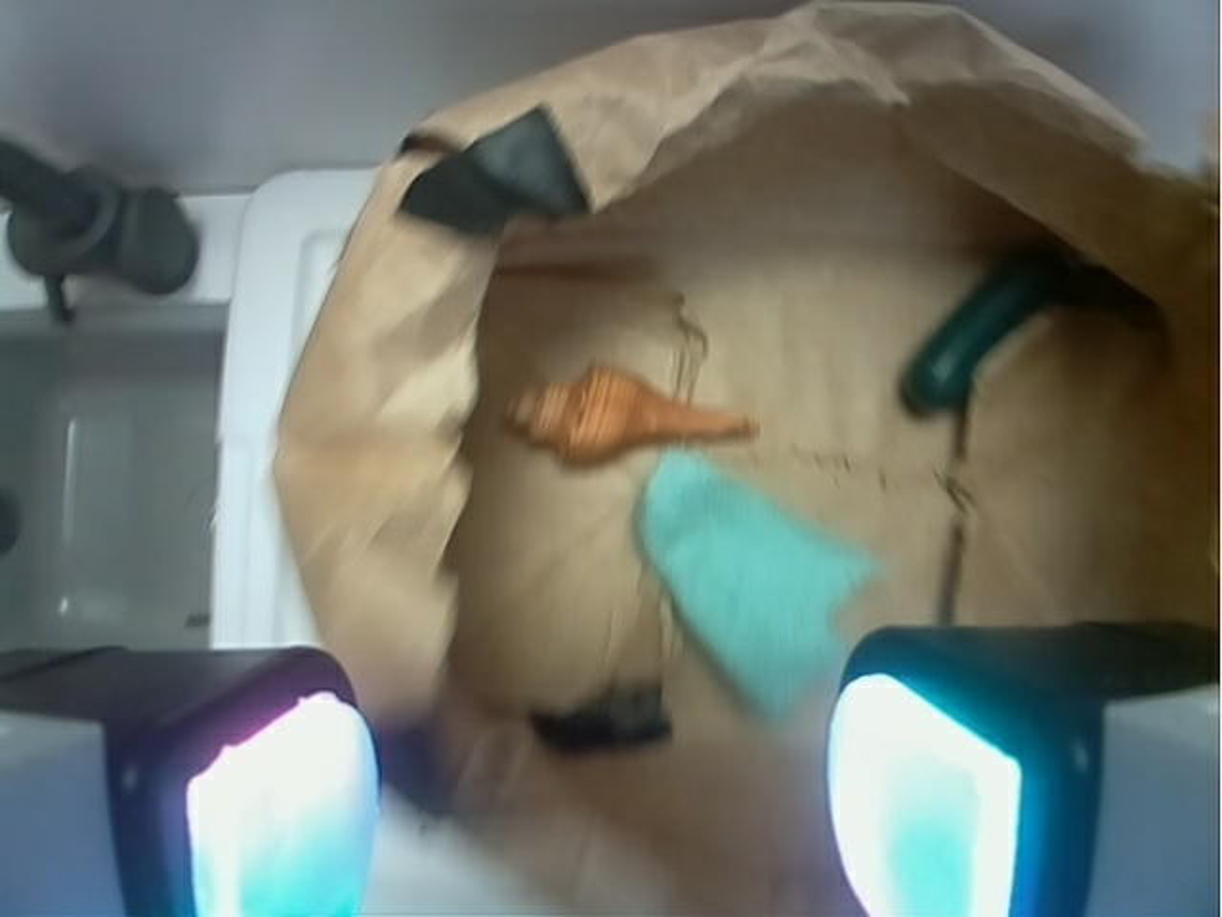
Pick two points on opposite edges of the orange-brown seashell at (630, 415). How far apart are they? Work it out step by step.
Physical size ≈ 2.6 cm
Endpoints: (623, 370), (636, 447)
Size in the image = √((636 - 623)² + (447 - 370)²) = 78 px
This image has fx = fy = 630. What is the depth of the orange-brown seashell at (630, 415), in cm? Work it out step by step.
Distance from the camera = focal length · physical size / size in the image = 630 · 2.6 / 78 = 21.0 cm
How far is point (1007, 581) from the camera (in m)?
0.22
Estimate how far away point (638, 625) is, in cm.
21.8
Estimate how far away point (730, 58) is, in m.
0.13
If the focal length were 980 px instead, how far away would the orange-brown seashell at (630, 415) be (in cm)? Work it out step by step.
Distance from the camera = focal length · physical size / size in the image = 980 · 2.6 / 78 = 32.7 cm
